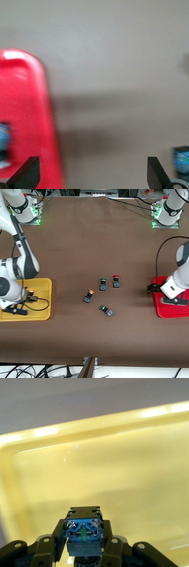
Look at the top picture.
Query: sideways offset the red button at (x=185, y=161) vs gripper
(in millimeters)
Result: It's 156 millimeters right.
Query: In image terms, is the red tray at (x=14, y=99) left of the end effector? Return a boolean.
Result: True
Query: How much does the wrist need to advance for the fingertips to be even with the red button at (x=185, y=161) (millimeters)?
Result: Around 164 millimeters forward.
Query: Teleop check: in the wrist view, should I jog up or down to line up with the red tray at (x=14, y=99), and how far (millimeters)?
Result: You need 38 millimeters up.
